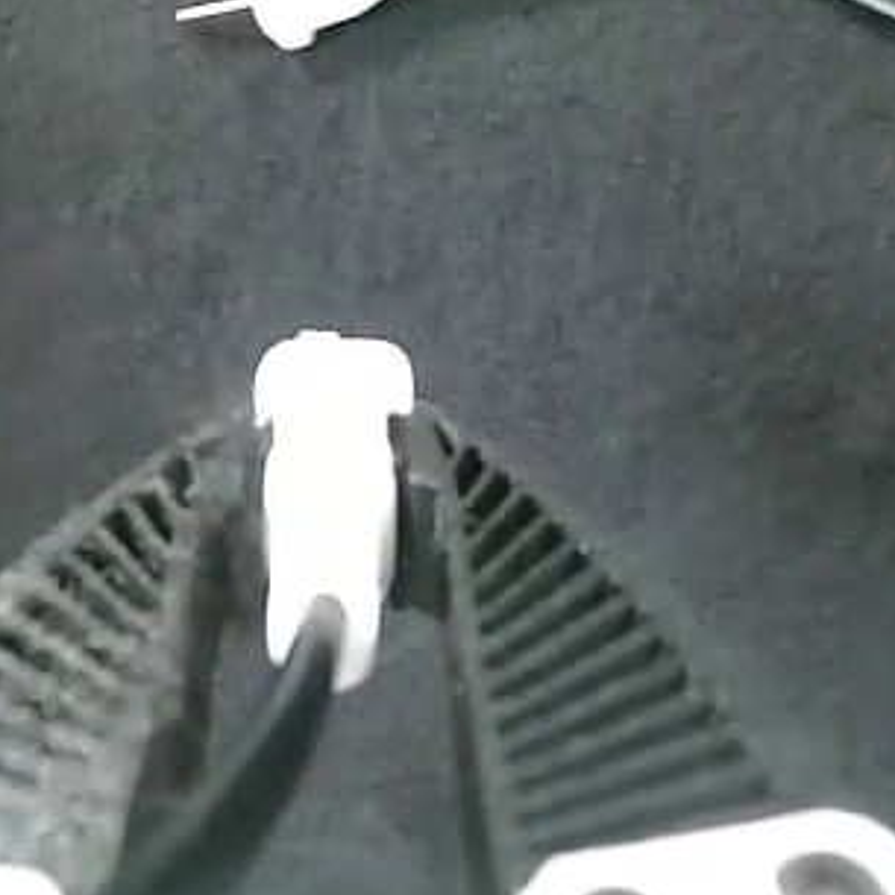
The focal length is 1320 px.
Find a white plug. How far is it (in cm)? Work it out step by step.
Location: (330, 517)
Edge pixels: (262, 504), (396, 518)
Size in pixels = sqrt((396 - 262)^2 + (518 - 504)^2) = 135 px
Actual size: about 1.2 cm
Distance = focal length * actual size / size in pixels = 1320 * 1.2 / 135 = 11.7 cm
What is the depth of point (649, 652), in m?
0.098
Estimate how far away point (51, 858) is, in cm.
7.9
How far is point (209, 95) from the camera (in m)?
0.211
